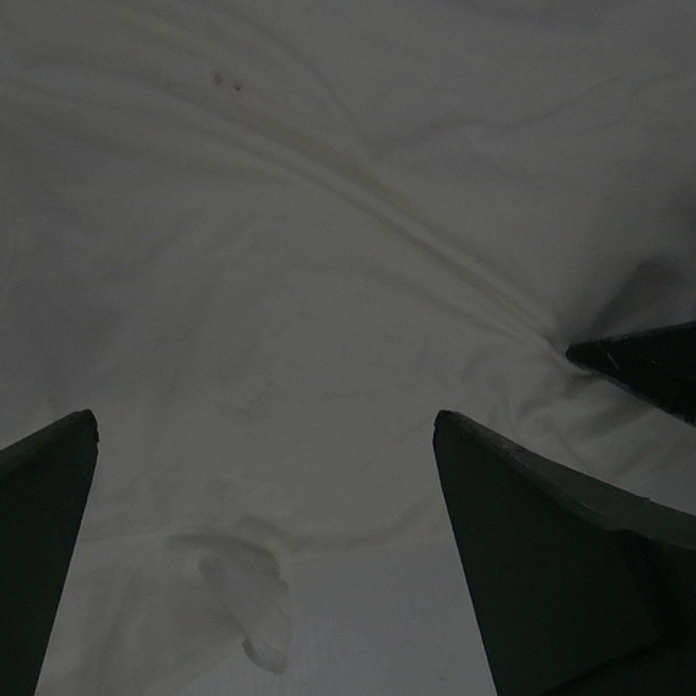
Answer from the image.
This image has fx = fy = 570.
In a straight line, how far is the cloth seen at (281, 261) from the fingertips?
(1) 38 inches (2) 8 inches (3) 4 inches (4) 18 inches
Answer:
(2) 8 inches
